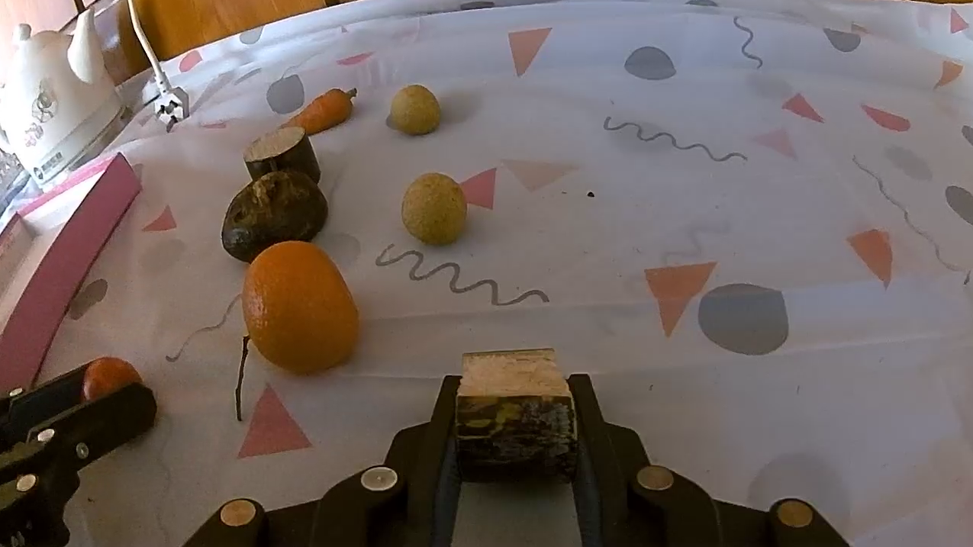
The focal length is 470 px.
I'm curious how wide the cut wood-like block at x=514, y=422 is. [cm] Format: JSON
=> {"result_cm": 2.6}
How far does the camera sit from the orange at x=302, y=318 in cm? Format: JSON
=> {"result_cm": 11.9}
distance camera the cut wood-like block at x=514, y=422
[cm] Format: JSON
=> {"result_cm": 9.5}
